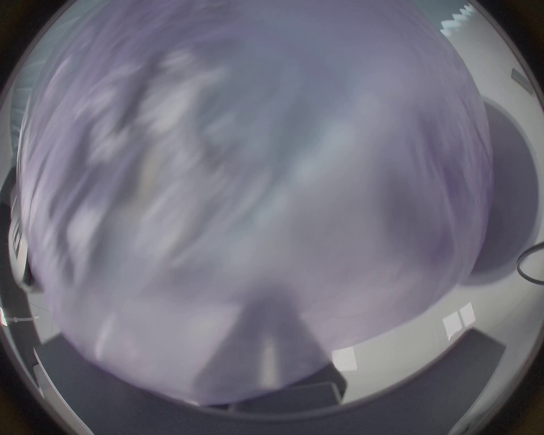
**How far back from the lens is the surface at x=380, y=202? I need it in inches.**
3.0 in

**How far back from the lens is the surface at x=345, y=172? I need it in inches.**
2.9 in

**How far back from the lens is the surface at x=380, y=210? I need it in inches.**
3.0 in

